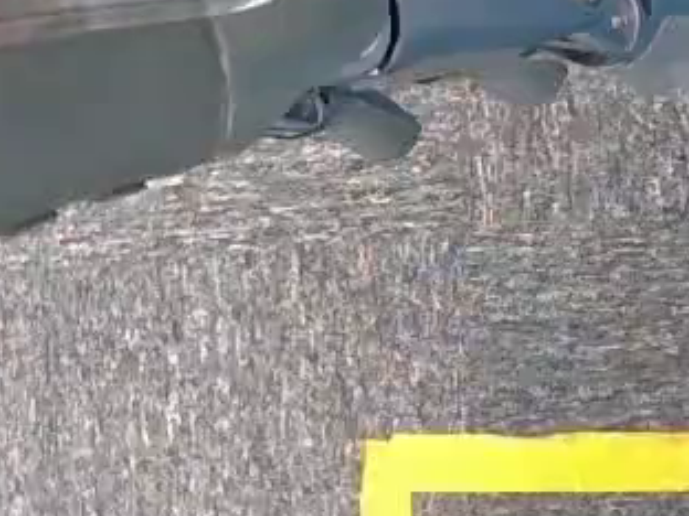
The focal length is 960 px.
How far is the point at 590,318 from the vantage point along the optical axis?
2.040 ft

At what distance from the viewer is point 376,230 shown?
0.70 meters

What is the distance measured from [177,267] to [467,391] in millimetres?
251

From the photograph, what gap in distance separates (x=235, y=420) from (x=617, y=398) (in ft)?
0.94

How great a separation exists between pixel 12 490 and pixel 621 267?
518mm

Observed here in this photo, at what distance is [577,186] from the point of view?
0.64m

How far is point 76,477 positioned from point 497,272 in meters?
0.38

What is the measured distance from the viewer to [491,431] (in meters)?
0.64

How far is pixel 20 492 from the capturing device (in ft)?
2.66

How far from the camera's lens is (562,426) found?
0.62 m

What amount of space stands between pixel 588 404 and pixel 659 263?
10.5cm

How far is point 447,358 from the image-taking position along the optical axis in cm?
66.4

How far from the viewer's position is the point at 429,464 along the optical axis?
0.66m

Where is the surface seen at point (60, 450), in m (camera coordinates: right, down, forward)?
(-0.217, 0.153, 0.799)

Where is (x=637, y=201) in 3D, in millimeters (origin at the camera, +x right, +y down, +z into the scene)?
(193, -38, 617)

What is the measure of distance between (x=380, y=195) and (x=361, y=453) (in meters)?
0.18

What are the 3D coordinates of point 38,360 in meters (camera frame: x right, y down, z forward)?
(-0.237, 0.083, 0.818)

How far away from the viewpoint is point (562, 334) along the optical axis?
0.63 m
